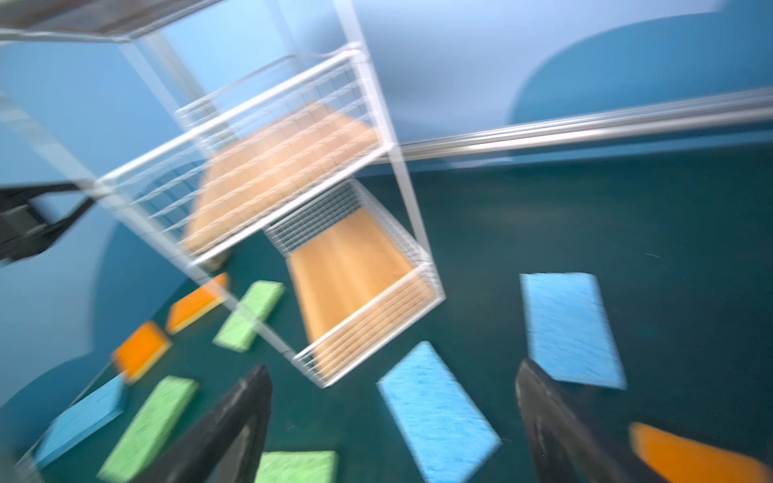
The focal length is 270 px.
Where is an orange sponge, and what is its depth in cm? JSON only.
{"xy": [199, 300], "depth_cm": 59.1}
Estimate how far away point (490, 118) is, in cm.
51.9
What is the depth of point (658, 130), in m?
0.377
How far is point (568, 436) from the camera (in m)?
0.068
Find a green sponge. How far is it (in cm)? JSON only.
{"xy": [141, 443], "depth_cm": 38.1}
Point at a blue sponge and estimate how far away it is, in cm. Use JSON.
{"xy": [452, 440], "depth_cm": 27.0}
